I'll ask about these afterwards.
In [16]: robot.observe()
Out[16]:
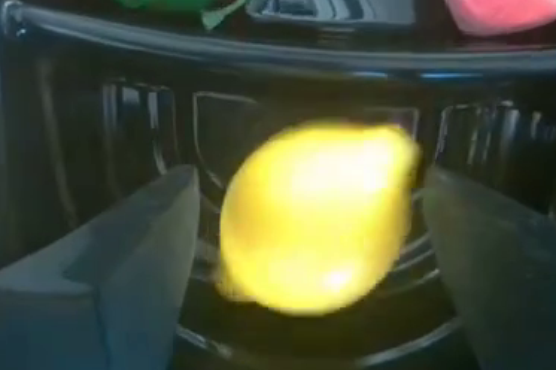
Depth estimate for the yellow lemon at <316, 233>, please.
10.6 cm
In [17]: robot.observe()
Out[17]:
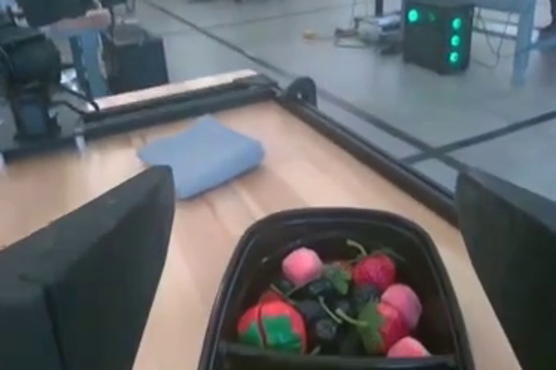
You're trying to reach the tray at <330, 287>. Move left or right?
Right
